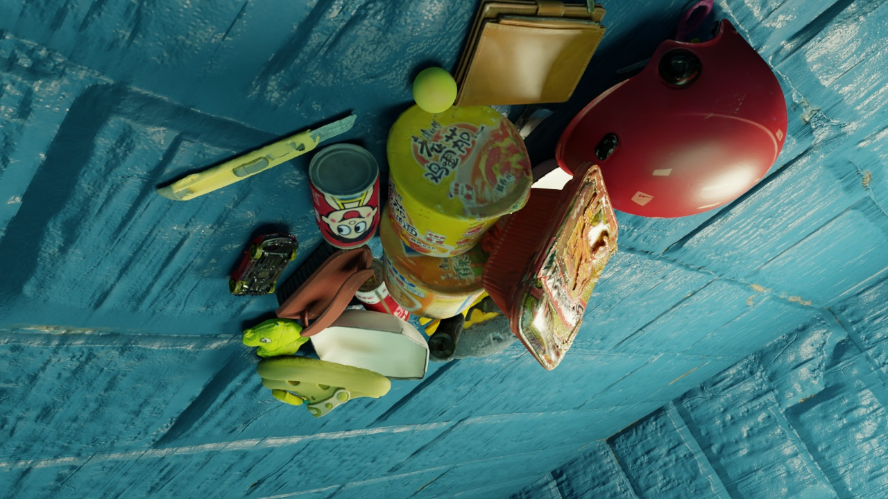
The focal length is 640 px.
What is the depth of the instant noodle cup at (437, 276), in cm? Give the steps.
Opposite edges: (382, 248), (484, 291)
Real size: about 12.5 cm
Size in the image = sqrt((484 - 382)^2 + (291 - 248)^2) = 111 px
Distance from the camera = focal length * real size / size in the image = 640 * 12.5 / 111 = 72.1 cm
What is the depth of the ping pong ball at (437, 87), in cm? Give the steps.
Opposite edges: (435, 66), (435, 113)
Real size: about 4.2 cm
Size in the image = 113 - 66 = 47 px
Distance from the camera = focal length * real size / size in the image = 640 * 4.2 / 47 = 57.2 cm
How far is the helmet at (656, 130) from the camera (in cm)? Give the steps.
Opposite edges: (561, 168), (734, 26)
Real size: about 23.8 cm
Size in the image = sqrt((734 - 561)^2 + (168 - 26)^2) = 224 px
Distance from the camera = focal length * real size / size in the image = 640 * 23.8 / 224 = 68.0 cm
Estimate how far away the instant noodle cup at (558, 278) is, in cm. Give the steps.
Opposite edges: (595, 164), (514, 335)
Real size: about 19.3 cm
Size in the image = sqrt((595 - 514)^2 + (335 - 164)^2) = 189 px
Distance from the camera = focal length * real size / size in the image = 640 * 19.3 / 189 = 65.4 cm
